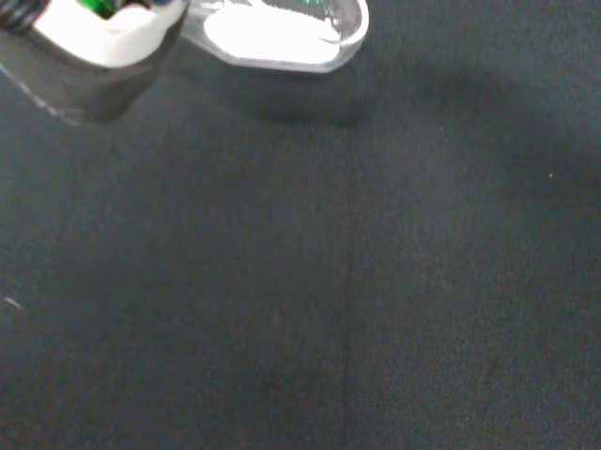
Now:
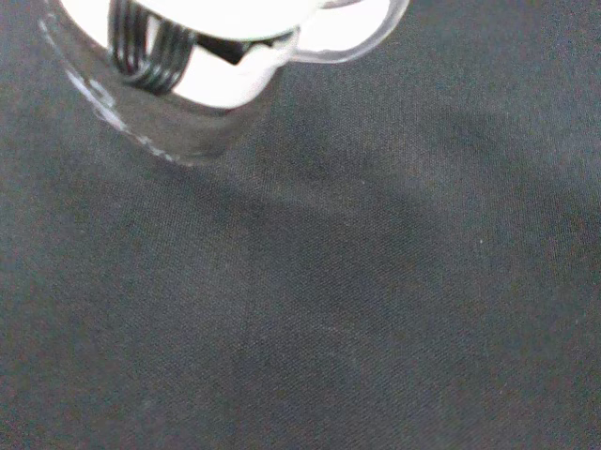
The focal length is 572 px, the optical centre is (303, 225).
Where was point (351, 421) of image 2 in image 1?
[445, 327]
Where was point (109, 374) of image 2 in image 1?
[241, 294]
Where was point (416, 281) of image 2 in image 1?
[495, 209]
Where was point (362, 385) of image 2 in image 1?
[453, 298]
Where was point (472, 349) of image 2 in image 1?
[548, 265]
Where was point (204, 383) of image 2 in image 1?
[319, 300]
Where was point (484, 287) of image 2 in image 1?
[556, 212]
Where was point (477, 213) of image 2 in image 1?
[547, 146]
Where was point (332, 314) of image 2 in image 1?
[422, 240]
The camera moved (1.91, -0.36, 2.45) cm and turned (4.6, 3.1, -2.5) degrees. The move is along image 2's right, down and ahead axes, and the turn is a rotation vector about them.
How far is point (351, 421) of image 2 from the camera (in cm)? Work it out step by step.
Match in image 1: (445, 327)
Lens distortion: small
Without the rotation = (445, 327) rotated by (-4.6, -3.1, 2.5) degrees = (409, 379)
Parallax in x = 409 - 351 = 58 px
Pixels from centre = 409 - 303 = 106 px
Depth = (focal length × move right - pixels from centre × move ahead) / parallax = (572 × 1.91 - 106 × 2.45) / 58 = (1092.52 - 259.7) / 58 = 832.82 / 58 = 14.4 cm
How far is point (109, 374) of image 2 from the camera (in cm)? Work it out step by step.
Match in image 1: (241, 294)
Lens distortion: small
Without the rotation = (241, 294) rotated by (-4.6, -3.1, 2.5) degrees = (204, 338)
Parallax in x = 204 - 109 = 95 px
Pixels from centre = 204 - 303 = -99 px
Depth = (focal length × move right - pixels from centre × move ahead) / parallax = (572 × 1.91 - (-99) × 2.45) / 95 = (1092.52 - (-242.55)) / 95 = 1335.07 / 95 = 14.1 cm
